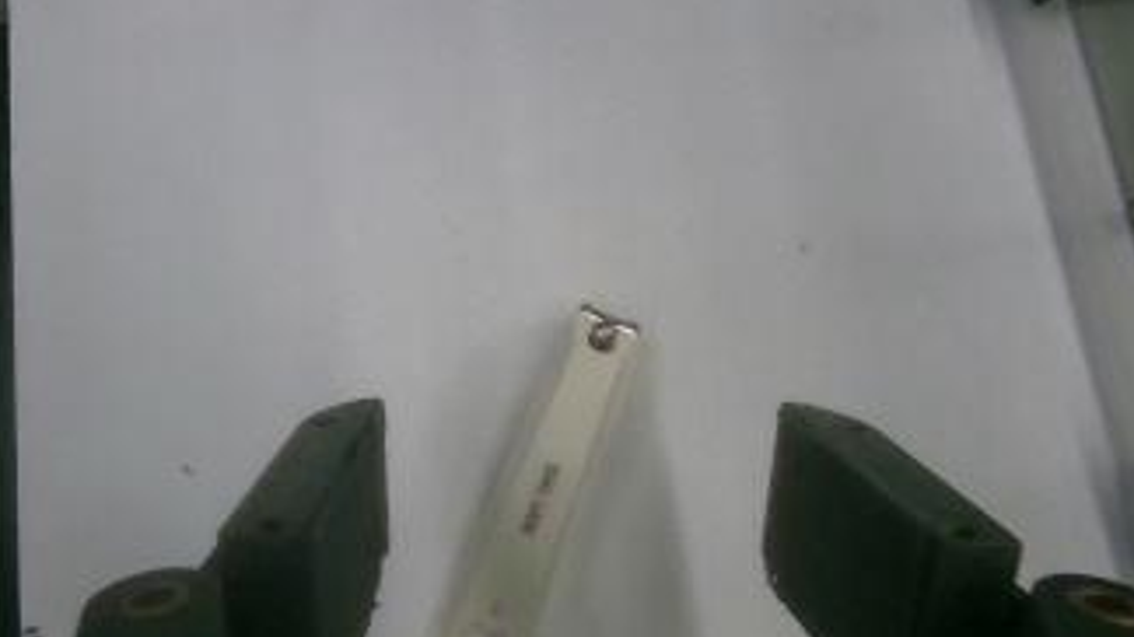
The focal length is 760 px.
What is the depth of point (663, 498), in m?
0.134
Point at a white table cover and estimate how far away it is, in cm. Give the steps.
Pixel: (295, 194)
Edge pixels: (19, 402), (1100, 402)
Size in pixels = 1100 - 19 = 1081 px
Actual size ≈ 19.6 cm
Depth = focal length × actual size / size in pixels = 760 × 19.6 / 1081 = 13.8 cm
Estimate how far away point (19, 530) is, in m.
0.129
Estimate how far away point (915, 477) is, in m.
0.078
